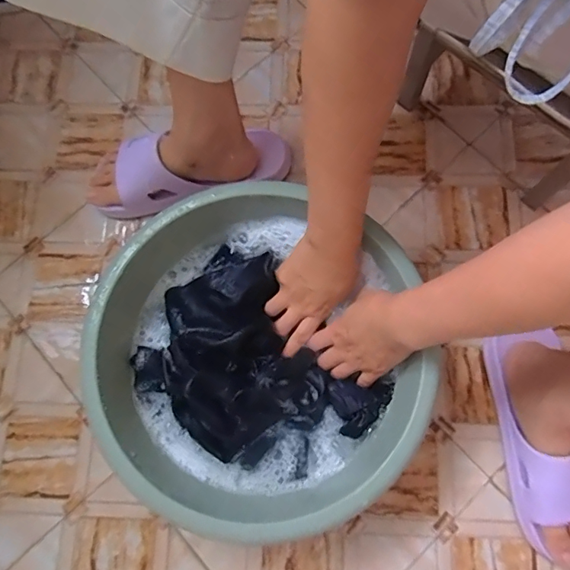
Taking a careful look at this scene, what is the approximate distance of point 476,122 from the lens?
0.633 m

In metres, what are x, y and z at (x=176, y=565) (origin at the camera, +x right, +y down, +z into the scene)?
(-0.121, 0.312, 0.519)

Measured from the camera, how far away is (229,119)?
53.0 cm

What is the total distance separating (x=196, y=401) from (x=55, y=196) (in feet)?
1.199

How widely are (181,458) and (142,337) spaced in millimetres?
138

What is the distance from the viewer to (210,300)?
504 mm

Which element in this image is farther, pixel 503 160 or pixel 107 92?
pixel 107 92

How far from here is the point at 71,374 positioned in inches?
22.55

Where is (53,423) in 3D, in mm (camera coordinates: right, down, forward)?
(-277, 166, 559)

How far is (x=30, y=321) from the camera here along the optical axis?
59.6cm

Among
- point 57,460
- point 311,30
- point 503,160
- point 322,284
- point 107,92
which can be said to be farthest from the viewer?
point 107,92

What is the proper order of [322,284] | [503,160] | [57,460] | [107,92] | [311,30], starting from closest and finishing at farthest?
[311,30]
[322,284]
[57,460]
[503,160]
[107,92]

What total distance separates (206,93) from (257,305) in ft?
0.778

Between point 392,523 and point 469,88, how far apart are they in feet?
1.881

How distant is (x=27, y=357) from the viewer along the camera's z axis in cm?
58.5

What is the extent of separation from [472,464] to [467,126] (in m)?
0.435

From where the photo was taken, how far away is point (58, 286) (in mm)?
612

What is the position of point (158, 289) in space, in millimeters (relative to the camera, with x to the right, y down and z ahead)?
(-145, 6, 535)

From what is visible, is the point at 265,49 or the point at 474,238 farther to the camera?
the point at 265,49

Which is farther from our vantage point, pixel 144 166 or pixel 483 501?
pixel 144 166

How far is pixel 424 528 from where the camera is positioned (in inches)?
20.46

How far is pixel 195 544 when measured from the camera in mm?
523

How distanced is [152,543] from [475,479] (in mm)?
372
